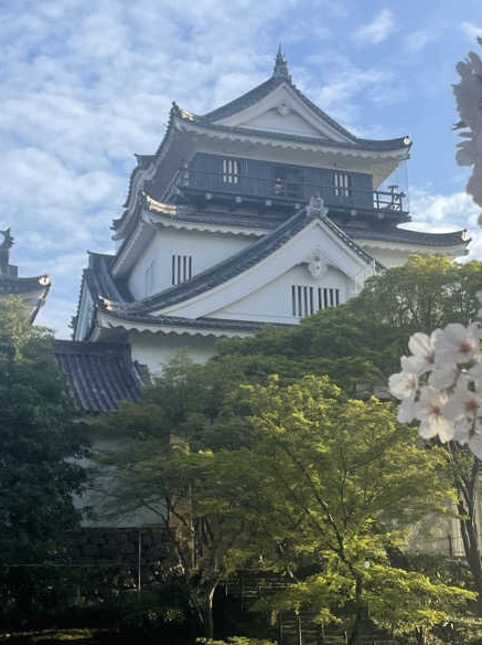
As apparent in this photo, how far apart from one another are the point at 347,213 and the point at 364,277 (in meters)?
4.23

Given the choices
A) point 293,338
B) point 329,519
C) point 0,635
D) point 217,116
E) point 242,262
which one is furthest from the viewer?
point 217,116

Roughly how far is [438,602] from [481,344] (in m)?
12.8

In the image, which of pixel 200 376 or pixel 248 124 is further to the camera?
pixel 248 124

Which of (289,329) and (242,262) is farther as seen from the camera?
(242,262)

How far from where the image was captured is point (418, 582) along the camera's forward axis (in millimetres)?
13640

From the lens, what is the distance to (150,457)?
17.7 meters

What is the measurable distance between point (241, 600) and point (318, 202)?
11.7 metres

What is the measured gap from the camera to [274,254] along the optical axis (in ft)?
84.9

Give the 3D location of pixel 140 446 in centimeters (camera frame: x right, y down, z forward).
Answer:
(-179, 222, 1777)

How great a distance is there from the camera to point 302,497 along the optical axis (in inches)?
570

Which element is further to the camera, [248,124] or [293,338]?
[248,124]

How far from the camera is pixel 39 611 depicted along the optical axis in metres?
15.8

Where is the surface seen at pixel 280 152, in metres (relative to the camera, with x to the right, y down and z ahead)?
(1.29, -5.50, 31.31)

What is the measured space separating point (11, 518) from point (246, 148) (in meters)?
17.7

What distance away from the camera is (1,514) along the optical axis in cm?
1529

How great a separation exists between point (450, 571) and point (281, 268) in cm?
910

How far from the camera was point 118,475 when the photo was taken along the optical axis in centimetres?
1817

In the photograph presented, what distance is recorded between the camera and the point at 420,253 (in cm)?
3013

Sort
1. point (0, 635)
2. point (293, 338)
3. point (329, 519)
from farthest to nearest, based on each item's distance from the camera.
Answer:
point (293, 338) → point (0, 635) → point (329, 519)

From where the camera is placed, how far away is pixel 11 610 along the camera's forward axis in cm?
1544

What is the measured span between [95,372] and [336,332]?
268 inches

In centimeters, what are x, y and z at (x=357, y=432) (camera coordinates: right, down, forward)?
(175, 163, 1449)
